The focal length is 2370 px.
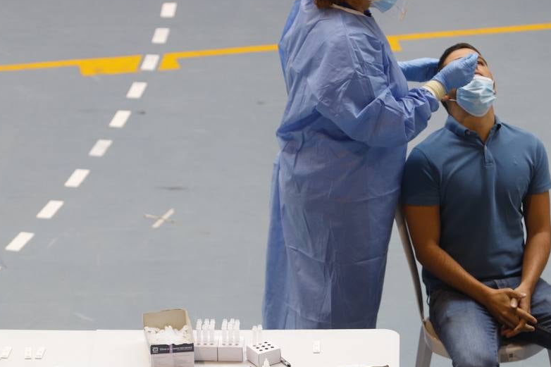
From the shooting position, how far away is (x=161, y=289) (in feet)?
36.5

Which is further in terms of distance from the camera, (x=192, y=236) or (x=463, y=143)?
(x=192, y=236)

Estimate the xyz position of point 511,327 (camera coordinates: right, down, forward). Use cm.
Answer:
(85, 52, 858)

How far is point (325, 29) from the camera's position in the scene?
27.8 ft

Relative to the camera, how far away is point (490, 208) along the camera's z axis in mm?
8781

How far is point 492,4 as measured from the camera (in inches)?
616

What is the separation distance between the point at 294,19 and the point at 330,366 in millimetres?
1763

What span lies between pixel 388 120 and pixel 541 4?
747 cm

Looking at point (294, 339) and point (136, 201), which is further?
point (136, 201)

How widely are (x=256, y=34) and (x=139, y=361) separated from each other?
25.2 ft

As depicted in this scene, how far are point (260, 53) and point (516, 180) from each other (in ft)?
20.4

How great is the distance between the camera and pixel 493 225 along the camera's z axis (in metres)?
8.82

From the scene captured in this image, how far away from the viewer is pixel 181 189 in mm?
12582

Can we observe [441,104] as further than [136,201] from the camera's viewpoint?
No

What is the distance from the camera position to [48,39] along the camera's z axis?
50.0 feet

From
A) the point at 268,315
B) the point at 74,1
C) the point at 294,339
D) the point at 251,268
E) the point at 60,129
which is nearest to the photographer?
the point at 294,339

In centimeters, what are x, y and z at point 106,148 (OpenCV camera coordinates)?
(-94, -19, 1322)

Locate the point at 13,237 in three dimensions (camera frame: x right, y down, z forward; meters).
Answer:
(-1.32, 0.27, 11.89)

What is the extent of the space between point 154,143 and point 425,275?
4.38m

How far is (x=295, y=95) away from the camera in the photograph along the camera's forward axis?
8.69 metres

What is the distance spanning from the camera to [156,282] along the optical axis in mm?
11241

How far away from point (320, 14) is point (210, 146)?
15.3 feet

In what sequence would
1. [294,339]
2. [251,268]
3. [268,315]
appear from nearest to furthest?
[294,339] → [268,315] → [251,268]
